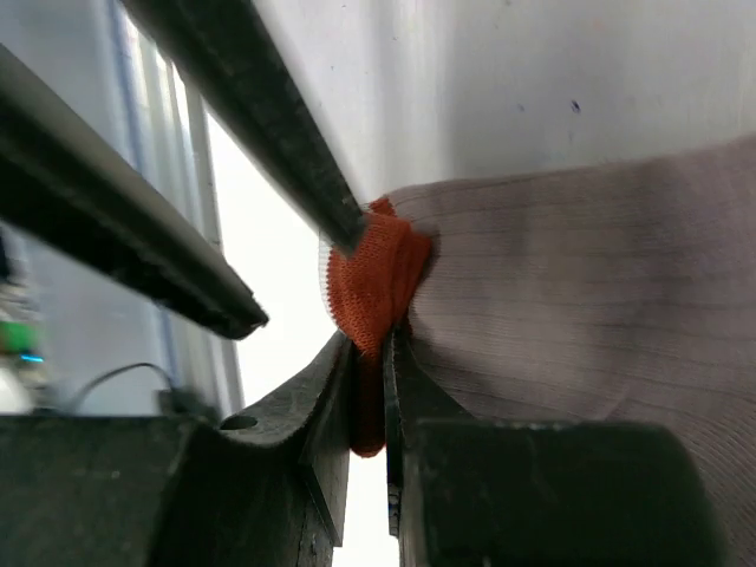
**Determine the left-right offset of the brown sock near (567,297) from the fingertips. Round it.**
right by 5 centimetres

